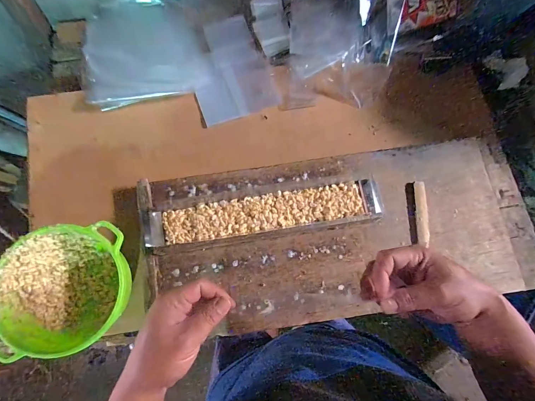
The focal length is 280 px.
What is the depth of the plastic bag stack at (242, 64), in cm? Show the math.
Opposite edges: (215, 21), (245, 116)
Physical size ≈ 23.1 cm
Size in the image = sqrt((245 - 215)^2 + (116 - 21)^2) = 100 px
Depth = focal length * physical size / size in the image = 280 * 23.1 / 100 = 64.7 cm
